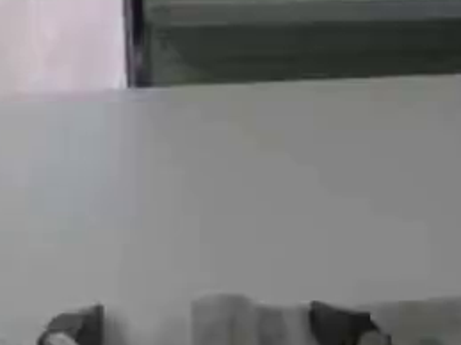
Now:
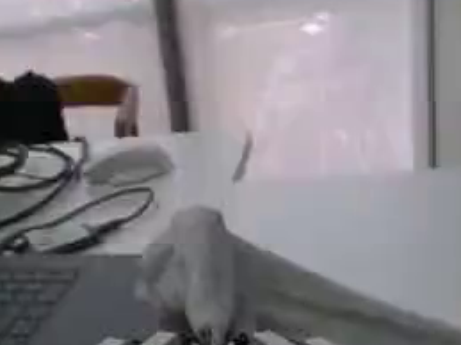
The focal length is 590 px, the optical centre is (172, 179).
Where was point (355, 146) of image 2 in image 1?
[65, 56]
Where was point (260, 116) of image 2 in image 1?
out of view
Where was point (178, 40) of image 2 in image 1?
out of view
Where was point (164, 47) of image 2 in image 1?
out of view
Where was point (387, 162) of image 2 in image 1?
[99, 75]
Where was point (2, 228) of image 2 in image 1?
out of view
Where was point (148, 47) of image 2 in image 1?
out of view
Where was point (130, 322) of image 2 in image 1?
out of view
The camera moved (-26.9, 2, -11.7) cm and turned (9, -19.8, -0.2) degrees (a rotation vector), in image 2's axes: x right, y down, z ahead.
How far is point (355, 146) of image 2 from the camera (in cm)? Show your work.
Same point in image 1: (65, 56)
Lens distortion: small
Without the rotation = (65, 56) rotated by (-9, 19.8, 0.2) degrees = (272, 151)
Parallax in x = 272 − 355 = -83 px
Pixels from centre = 272 − 172 = 100 px
Depth = (focal length × move right − pixels from centre × move ahead) ÷ parallax = (590 × (-26.9) − 100 × (-11.7)) ÷ (-83) = (-15871 − (-1170)) ÷ (-83) = -14701 ÷ (-83) = 177.1 cm
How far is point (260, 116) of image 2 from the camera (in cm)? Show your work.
Same point in image 1: out of view, so can't triangulate
Estimated depth ≈ 179.3 cm
